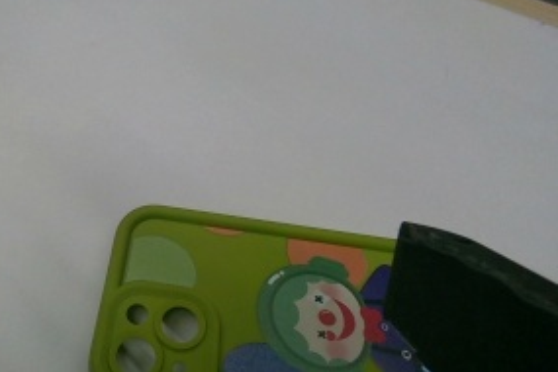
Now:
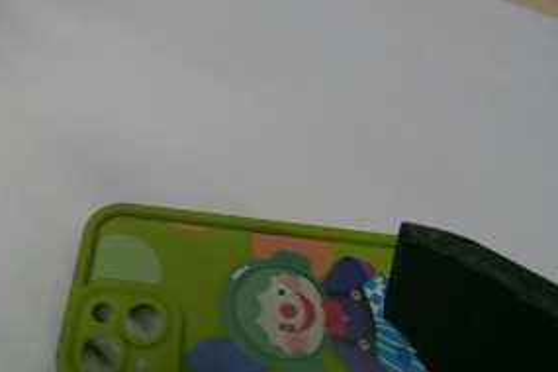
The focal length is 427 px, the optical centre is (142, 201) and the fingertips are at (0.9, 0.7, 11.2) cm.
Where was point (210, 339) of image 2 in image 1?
[247, 345]
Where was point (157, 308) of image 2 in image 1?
[193, 311]
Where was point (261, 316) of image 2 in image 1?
[299, 322]
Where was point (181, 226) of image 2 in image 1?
[215, 229]
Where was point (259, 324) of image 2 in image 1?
[297, 330]
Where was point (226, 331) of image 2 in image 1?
[263, 337]
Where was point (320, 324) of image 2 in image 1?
[359, 332]
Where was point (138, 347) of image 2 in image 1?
[173, 350]
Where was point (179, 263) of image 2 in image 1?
[213, 266]
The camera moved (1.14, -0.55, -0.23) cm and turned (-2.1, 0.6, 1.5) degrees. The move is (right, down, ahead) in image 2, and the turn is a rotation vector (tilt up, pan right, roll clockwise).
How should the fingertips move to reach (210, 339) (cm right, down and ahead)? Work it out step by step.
Same point in image 1: (247, 345)
Lens distortion: small
Corrected for the turn = (247, 345) rotated by (2.1, -0.6, -1.5) degrees = (245, 325)
Shift in x = 245 - 210 = 35 px
Pixels from centre = 245 - 142 = 103 px
Depth = (focal length * move right - pixels from centre * move ahead) / shift = (427 * 1.14 - 103 * (-0.23)) / 35 = (486.78 - (-23.69)) / 35 = 510.47 / 35 = 14.6 cm
Right of the camera = (x - centre x) * depth / focal length = (210 - 142) * 14.6 / 427 = 2.3 cm
Down from the camera = (y - centre y) * depth / focal length = (339 - 201) * 14.6 / 427 = 4.7 cm
From the fingertips = (right, down, depth) - fingertips = (2.3, 4.7, 14.6) - (0.9, 0.7, 11.2) = (1.4, 4.0, 3.4) cm
If I closed now, would that point be between the fingertips? no
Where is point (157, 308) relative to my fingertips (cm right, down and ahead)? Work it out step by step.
Same point in image 1: (193, 311)
Lens distortion: small
Corrected for the turn = (193, 311) rotated by (2.1, -0.6, -1.5) degrees = (191, 293)
Shift in x = 191 - 157 = 34 px
Pixels from centre = 191 - 142 = 49 px
Depth = (focal length * move right - pixels from centre * move ahead) / shift = (427 * 1.14 - 49 * (-0.23)) / 34 = (486.78 - (-11.27)) / 34 = 498.05 / 34 = 14.6 cm
Right of the camera = (x - centre x) * depth / focal length = (157 - 142) * 14.6 / 427 = 0.5 cm
Down from the camera = (y - centre y) * depth / focal length = (308 - 201) * 14.6 / 427 = 3.7 cm
From the fingertips = (right, down, depth) - fingertips = (0.5, 3.7, 14.6) - (0.9, 0.7, 11.2) = (-0.4, 3.0, 3.4) cm
If I closed now, would that point be between the fingertips? no
